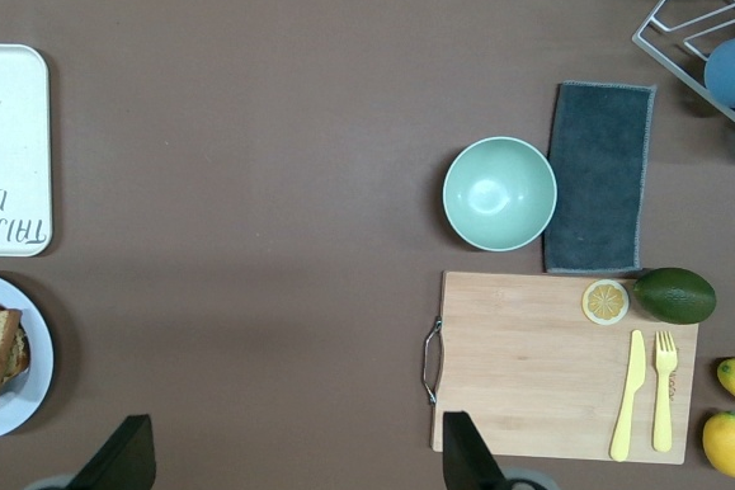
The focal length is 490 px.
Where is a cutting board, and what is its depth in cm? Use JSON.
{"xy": [536, 372], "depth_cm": 62.6}
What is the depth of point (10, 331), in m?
0.597
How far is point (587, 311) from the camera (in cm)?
61.8
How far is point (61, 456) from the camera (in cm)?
65.6
